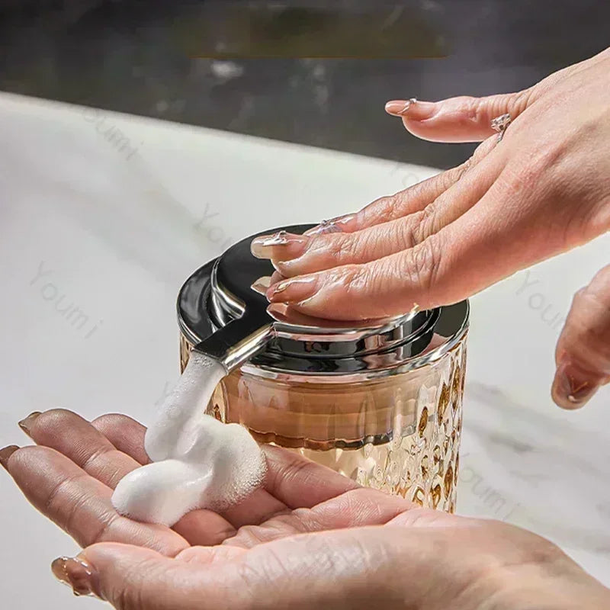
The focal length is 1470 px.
Operator: distance camera the white foam soap
Robot: Approx. 42.4 cm.
Operator: Compute the norm of the vector from the glass soap dispenser bottle at pixel x=333, y=379 to the spot at x=60, y=356.
Robot: Approx. 21.6 cm.
Operator: What's the camera depth reading for the glass soap dispenser bottle?
Robot: Approx. 43.1 cm.
